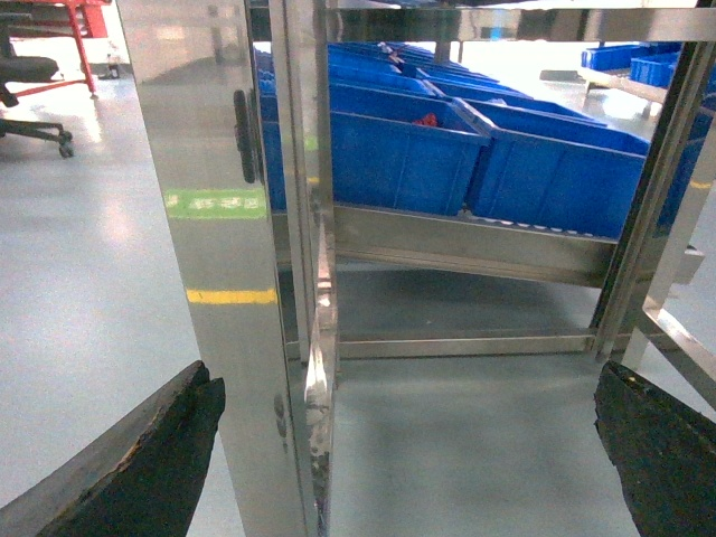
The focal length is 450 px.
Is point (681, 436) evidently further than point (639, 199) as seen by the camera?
No

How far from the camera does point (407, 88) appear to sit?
4.695 ft

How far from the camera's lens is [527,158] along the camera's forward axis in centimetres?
82.8

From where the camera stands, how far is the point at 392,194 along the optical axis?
0.85 meters

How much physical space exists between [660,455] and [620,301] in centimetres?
88.1

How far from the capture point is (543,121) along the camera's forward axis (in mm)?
1117

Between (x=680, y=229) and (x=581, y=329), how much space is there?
0.30m

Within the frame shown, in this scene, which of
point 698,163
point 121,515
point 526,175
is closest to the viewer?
point 121,515

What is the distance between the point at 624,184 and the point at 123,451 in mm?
984

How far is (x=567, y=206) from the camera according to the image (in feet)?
2.92

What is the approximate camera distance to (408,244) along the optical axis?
2.774 feet

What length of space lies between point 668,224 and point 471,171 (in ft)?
1.11

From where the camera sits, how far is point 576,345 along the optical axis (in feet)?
3.12

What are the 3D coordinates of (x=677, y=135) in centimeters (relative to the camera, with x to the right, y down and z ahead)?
(49.8, -22.8, 70.6)

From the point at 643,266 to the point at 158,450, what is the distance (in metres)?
0.88

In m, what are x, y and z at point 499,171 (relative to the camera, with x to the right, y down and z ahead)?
(0.253, -0.201, 0.841)

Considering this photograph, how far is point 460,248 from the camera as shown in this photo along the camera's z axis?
33.69 inches

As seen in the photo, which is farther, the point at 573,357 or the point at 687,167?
the point at 573,357

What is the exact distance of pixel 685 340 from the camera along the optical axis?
2.372 ft

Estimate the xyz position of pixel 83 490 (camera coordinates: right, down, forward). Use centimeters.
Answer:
(-3.9, 3.0, 6.2)

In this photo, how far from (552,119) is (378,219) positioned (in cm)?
61.1

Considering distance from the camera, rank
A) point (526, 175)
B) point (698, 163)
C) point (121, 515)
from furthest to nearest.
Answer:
point (526, 175) → point (698, 163) → point (121, 515)

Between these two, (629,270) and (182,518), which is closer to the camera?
(182,518)
